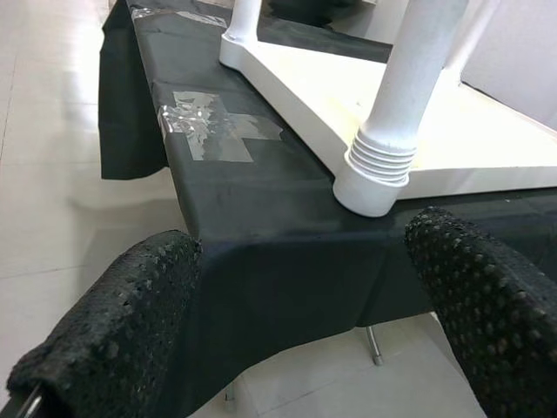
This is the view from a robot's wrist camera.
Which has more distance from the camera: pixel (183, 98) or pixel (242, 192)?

Pixel (183, 98)

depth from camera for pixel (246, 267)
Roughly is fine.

About 25 cm

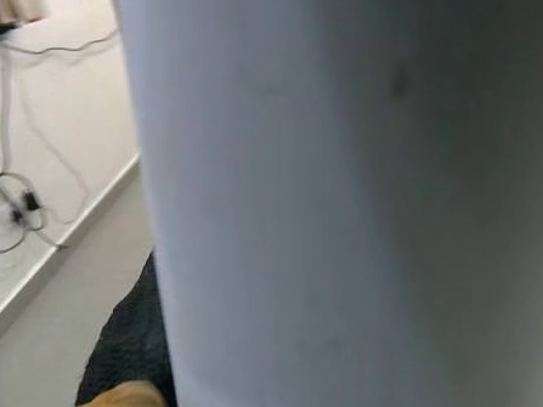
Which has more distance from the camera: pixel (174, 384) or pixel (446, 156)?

Pixel (174, 384)

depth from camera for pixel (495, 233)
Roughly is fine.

About 5 cm

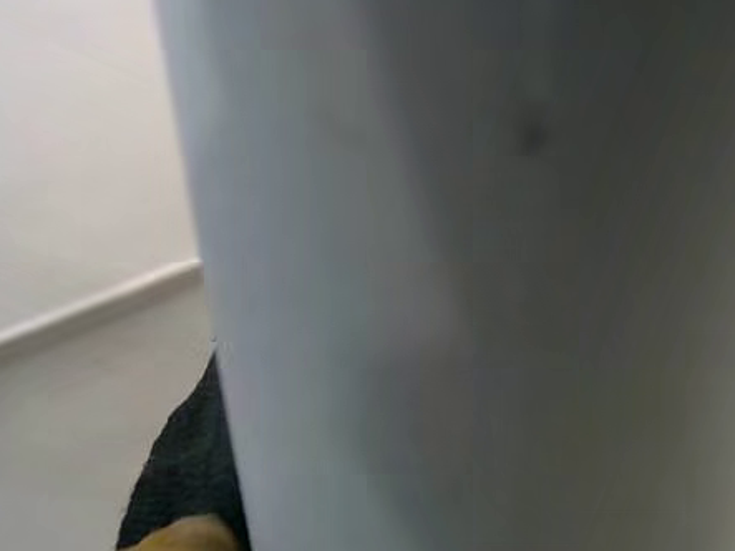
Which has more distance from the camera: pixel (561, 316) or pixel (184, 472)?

Pixel (184, 472)

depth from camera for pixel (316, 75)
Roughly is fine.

About 4 cm

